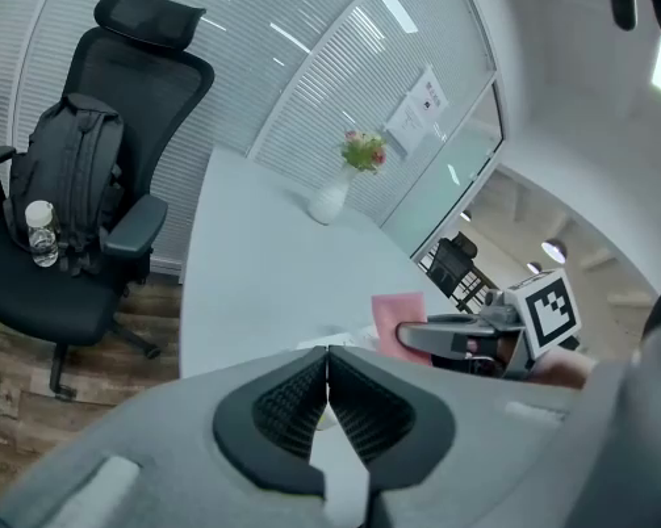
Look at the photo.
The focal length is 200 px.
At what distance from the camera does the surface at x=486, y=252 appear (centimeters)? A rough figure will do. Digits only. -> 392
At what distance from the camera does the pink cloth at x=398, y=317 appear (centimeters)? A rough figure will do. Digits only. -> 23
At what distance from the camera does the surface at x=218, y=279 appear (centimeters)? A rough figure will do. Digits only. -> 23
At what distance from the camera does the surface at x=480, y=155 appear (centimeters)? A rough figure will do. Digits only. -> 172
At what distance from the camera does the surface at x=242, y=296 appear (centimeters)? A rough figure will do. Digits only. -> 24
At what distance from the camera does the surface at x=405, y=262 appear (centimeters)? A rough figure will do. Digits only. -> 93
